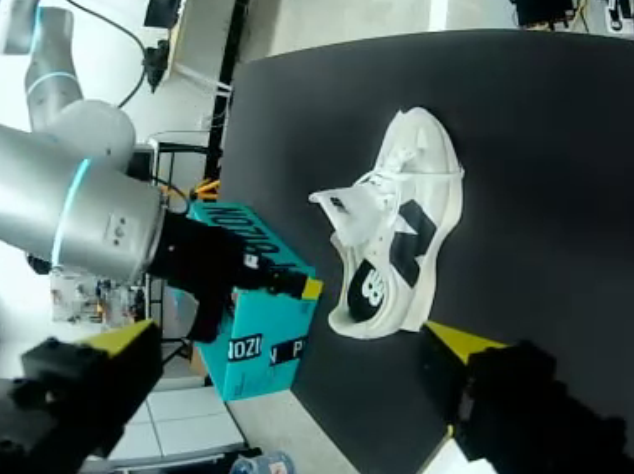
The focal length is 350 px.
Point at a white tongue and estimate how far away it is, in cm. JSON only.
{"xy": [354, 211], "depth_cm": 35.1}
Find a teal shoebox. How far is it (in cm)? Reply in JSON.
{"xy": [254, 355], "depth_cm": 60.3}
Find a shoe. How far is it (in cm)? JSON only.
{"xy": [393, 221], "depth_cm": 37.0}
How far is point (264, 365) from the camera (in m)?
0.625
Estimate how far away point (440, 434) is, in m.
0.360
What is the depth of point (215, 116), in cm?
333.4
